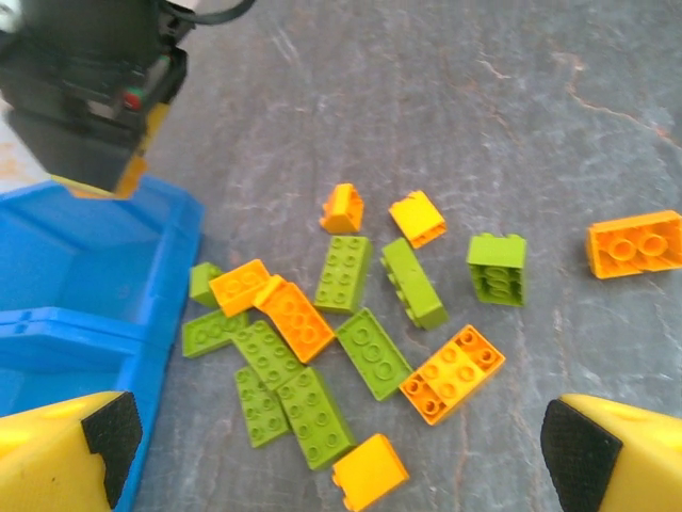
Between the long green brick at (382, 367) and the orange lego at (629, 245), the one farther from the gripper's fingertips is the orange lego.
In the photo, the olive-green lego at (325, 437) appears, relative to the orange lego at (629, 245), more to the left.
For the orange lego at (629, 245) versus the olive-green lego at (325, 437) in the camera frame, the vertical direction is up.
